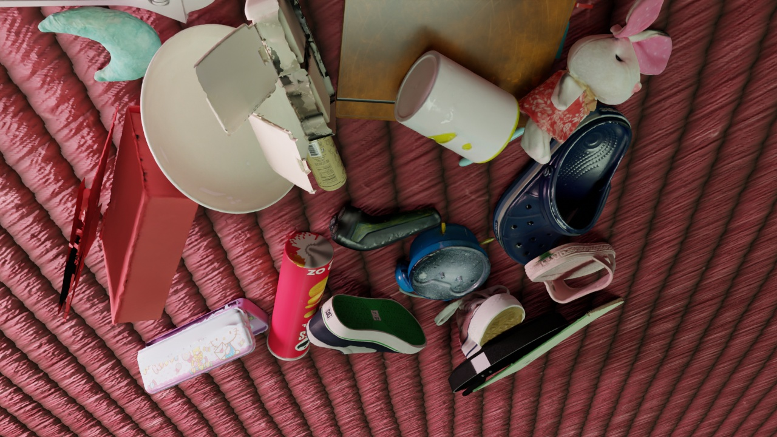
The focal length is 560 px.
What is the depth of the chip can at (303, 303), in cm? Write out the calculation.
Edges: (312, 232), (287, 361)
True size parallel to the image plane ≈ 19.3 cm
Apparent size = sqrt((312 - 287)^2 + (361 - 232)^2) = 131 px
Depth = focal length * true size / apparent size = 560 * 19.3 / 131 = 82.5 cm
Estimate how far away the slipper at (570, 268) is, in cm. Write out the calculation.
Edges: (530, 280), (613, 248)
True size parallel to the image plane ≈ 12.5 cm
Apparent size = sqrt((613 - 530)^2 + (280 - 248)^2) = 89 px
Depth = focal length * true size / apparent size = 560 * 12.5 / 89 = 78.7 cm
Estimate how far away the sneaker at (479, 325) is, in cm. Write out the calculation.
Edges: (459, 342), (520, 302)
True size parallel to the image plane ≈ 11.6 cm
Apparent size = sqrt((520 - 459)^2 + (342 - 302)^2) = 73 px
Depth = focal length * true size / apparent size = 560 * 11.6 / 73 = 89.0 cm
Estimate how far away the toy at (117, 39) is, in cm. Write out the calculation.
Edges: (40, 31), (155, 31)
True size parallel to the image plane ≈ 10.9 cm
Apparent size = 155 - 40 = 115 px
Depth = focal length * true size / apparent size = 560 * 10.9 / 115 = 53.1 cm
